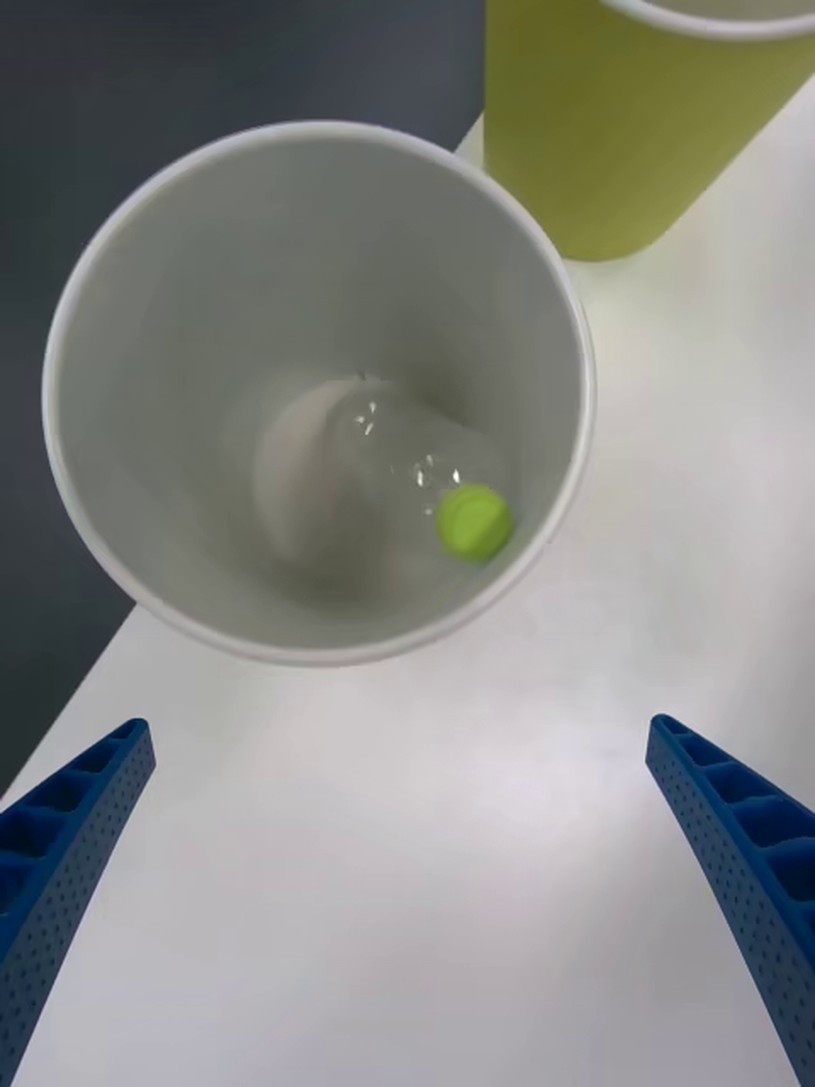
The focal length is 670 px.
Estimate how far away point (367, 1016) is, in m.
0.448
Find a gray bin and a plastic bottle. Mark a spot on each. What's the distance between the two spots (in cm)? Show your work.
Gray bin: at (187, 257), depth ≈ 27.5 cm
Plastic bottle: at (410, 467), depth ≈ 42.8 cm
Difference in the image plane ≈ 11.6 cm
Depth difference = 42.8 − 27.5 = 15.3 cm
Straight-line distance = √(difference in the image plane² + depth difference²) = √(11.6² + 15.3²) = 19.2 cm
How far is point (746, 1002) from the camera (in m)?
0.449
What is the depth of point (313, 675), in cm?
46.6
